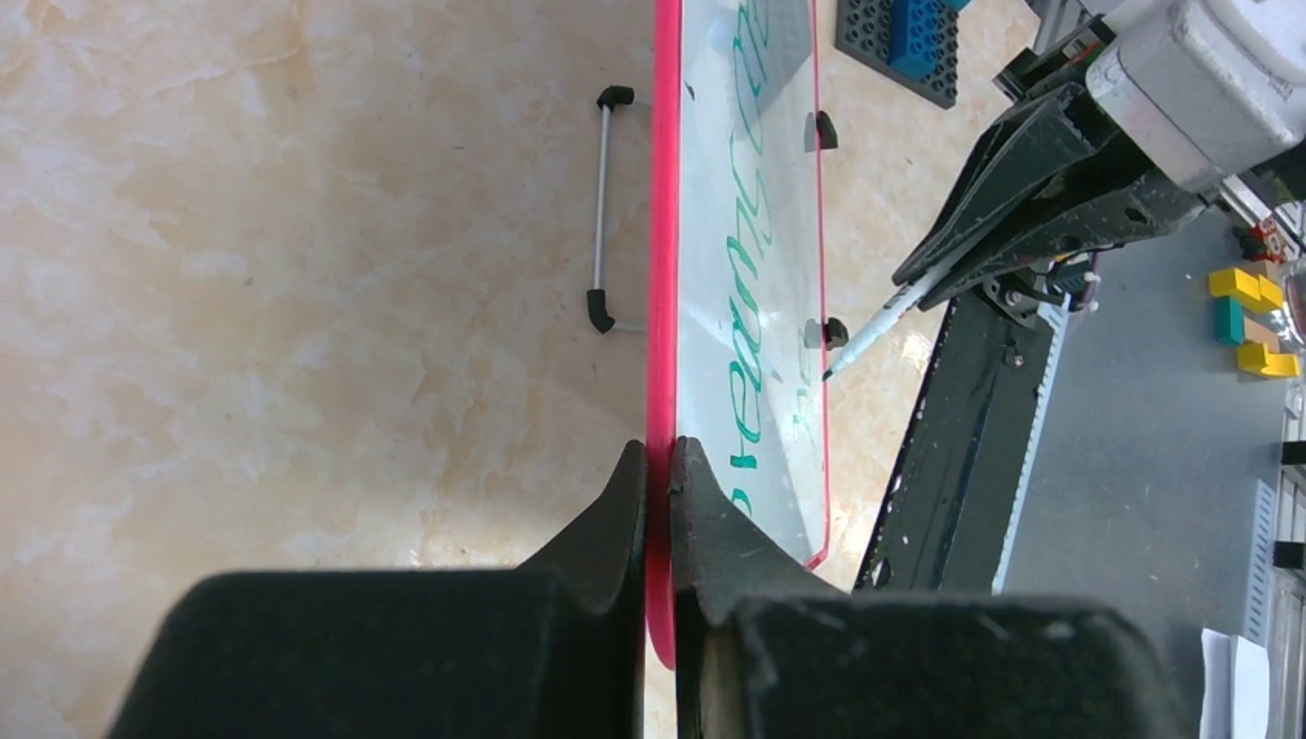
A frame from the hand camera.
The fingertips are 0.222 m off the tabletop.
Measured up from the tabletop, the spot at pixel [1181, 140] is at 0.282 m.
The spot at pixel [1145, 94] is 0.281 m above the tabletop.
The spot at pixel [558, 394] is 0.000 m above the tabletop.
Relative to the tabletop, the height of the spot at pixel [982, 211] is 0.195 m.
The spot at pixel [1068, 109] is 0.246 m above the tabletop.
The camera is 0.356 m above the tabletop.
